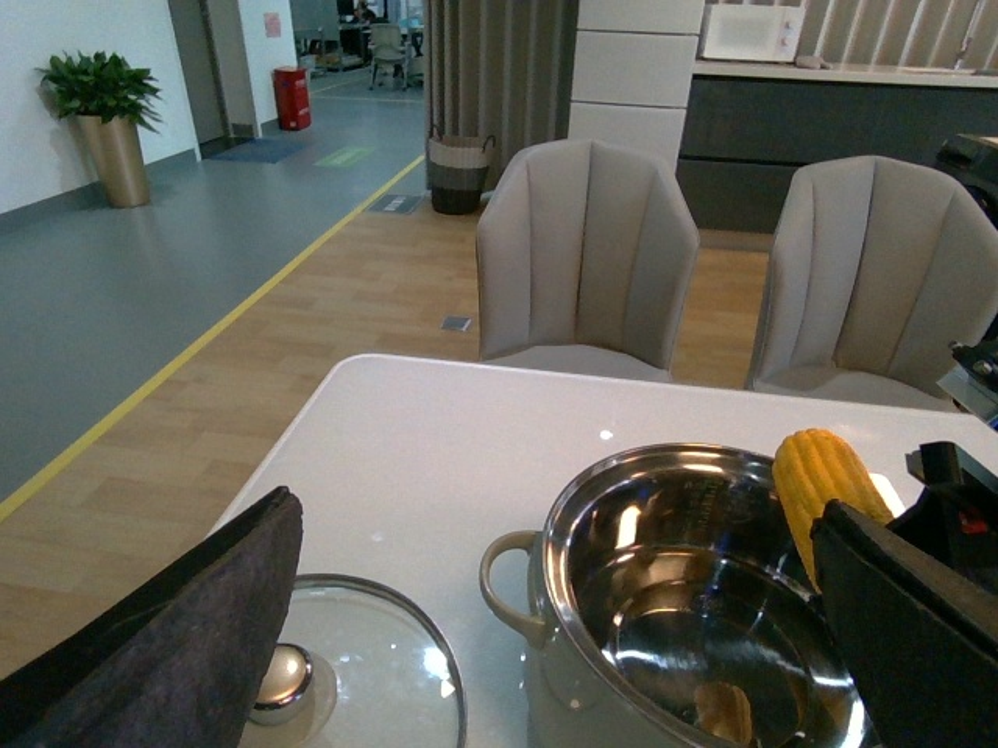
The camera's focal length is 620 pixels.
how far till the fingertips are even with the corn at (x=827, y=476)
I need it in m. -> 0.178 m.
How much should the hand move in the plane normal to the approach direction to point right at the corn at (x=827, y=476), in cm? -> Right by 16.4 cm, down by 13.5 cm.
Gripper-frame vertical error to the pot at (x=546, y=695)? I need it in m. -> Down by 0.280 m.
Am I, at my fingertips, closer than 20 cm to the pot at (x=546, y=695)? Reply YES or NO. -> NO.
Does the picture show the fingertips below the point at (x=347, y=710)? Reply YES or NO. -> NO.
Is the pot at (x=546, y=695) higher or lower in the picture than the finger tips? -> Lower.
